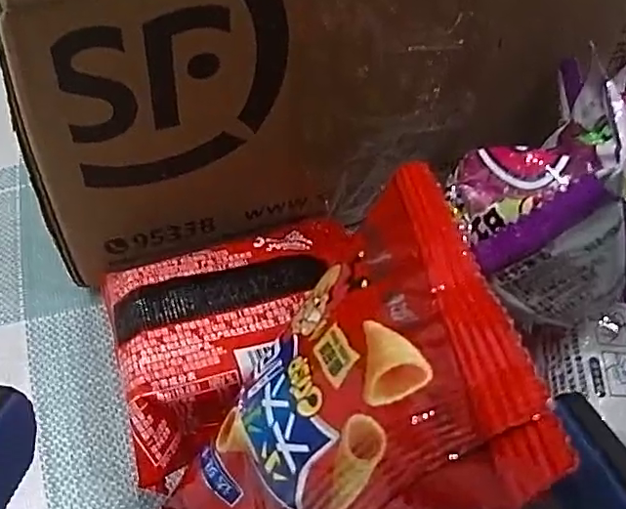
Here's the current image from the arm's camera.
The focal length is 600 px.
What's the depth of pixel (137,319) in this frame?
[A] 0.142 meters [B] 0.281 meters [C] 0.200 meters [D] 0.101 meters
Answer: A
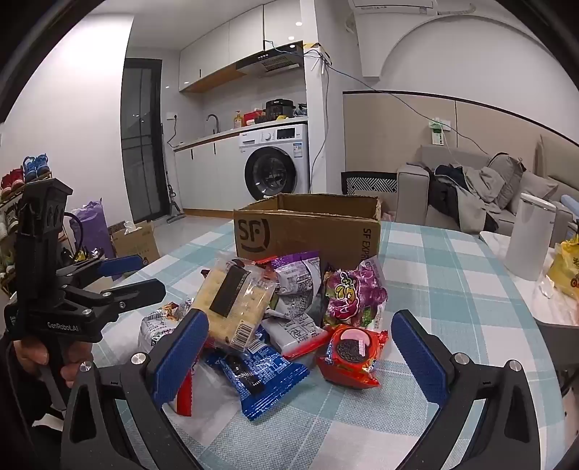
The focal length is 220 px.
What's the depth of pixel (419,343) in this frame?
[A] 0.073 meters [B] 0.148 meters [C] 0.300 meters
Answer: A
